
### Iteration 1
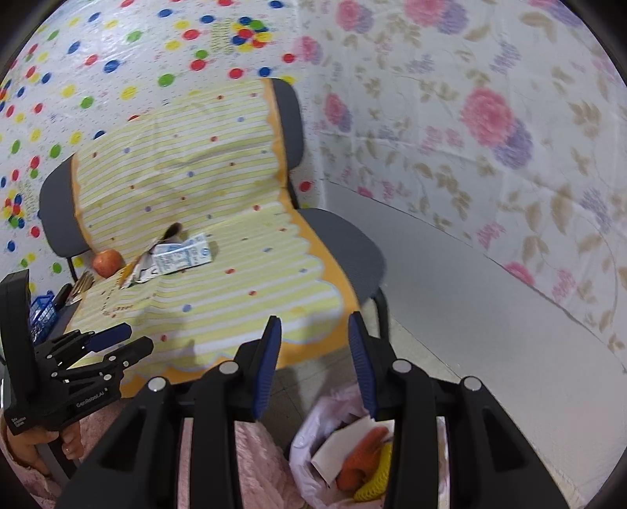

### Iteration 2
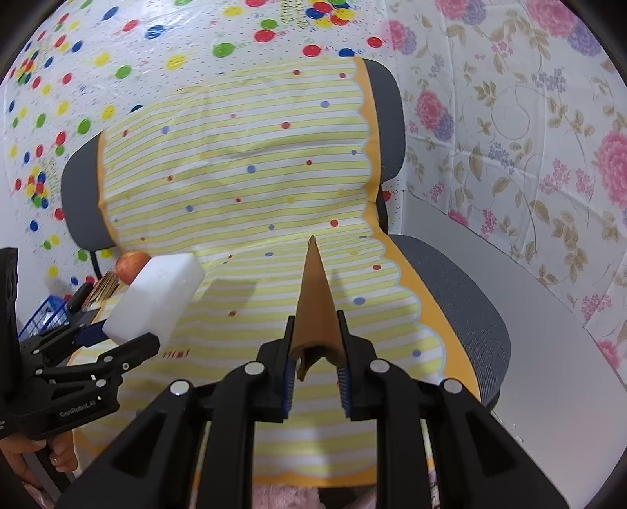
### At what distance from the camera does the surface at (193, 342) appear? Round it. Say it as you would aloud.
ten inches

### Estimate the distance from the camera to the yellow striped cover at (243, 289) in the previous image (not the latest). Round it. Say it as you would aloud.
thirteen inches

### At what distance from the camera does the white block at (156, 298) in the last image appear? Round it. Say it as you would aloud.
six inches

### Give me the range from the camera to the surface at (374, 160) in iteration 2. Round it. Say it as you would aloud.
fifteen inches

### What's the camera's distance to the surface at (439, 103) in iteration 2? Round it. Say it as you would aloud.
seventeen inches

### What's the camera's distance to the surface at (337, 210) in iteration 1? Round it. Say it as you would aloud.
thirty-five inches

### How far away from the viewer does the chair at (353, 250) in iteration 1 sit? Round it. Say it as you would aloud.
fourteen inches

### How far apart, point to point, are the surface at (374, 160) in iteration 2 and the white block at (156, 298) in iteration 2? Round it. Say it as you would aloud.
fifteen inches

